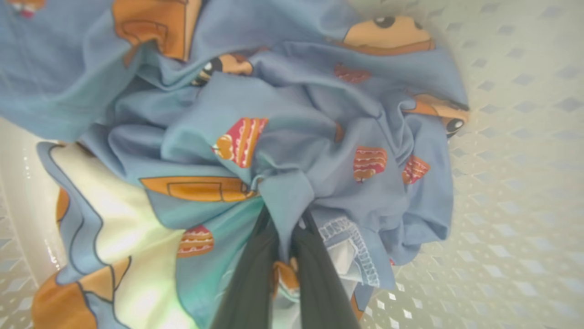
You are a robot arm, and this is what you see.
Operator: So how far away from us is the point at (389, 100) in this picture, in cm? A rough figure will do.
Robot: About 11 cm.
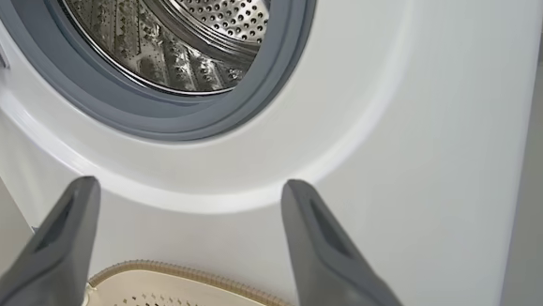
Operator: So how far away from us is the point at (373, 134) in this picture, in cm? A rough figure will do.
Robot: About 36 cm.
